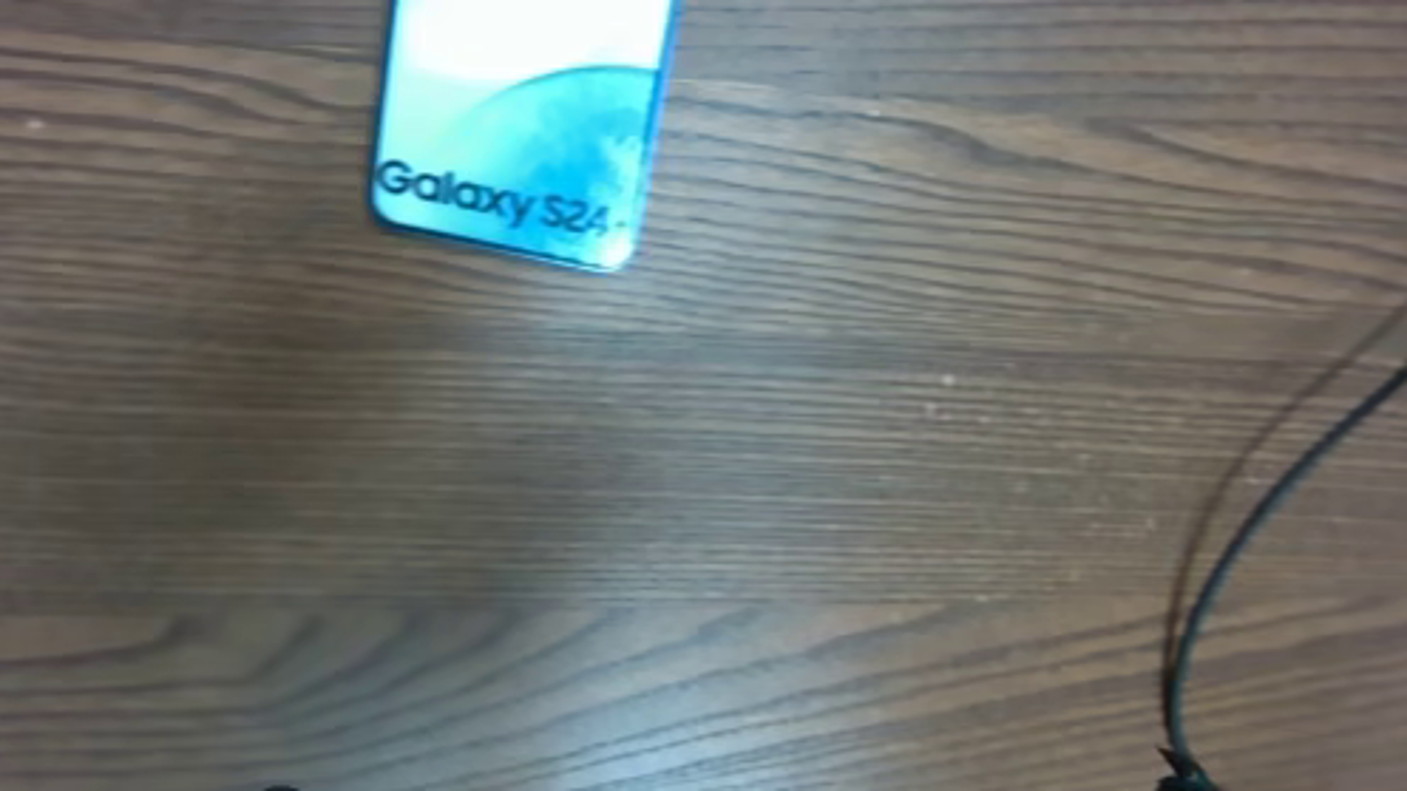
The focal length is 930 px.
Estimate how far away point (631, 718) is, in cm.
31.9
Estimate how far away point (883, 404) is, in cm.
30.5
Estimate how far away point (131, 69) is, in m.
0.24
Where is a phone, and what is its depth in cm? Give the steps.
Location: (523, 80)
Opposite edges: (381, 102), (654, 138)
Size in the image = sqrt((654 - 381)^2 + (138 - 102)^2) = 275 px
True size ≈ 7.5 cm
Depth = focal length * true size / size in the image = 930 * 7.5 / 275 = 25.4 cm
